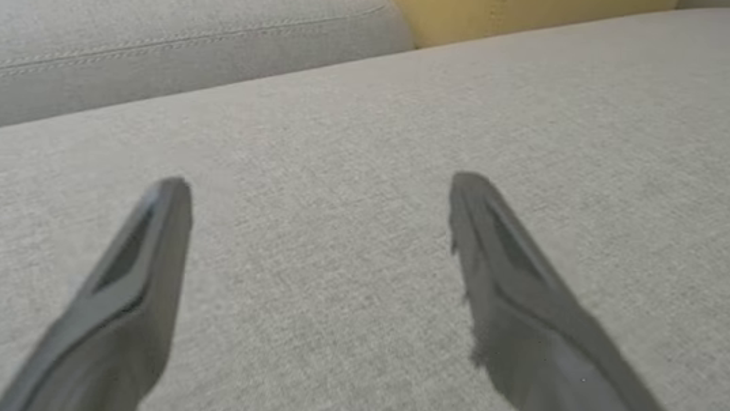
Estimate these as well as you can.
What depth does the camera see the spot at (29,178) at, in cm?
26.0
In the actual world, the spot at (204,376) is how far from the spot at (422,192), in cm?
11.7
What distance is there between the spot at (549,113) and the spot at (529,26), in cm?
32.7
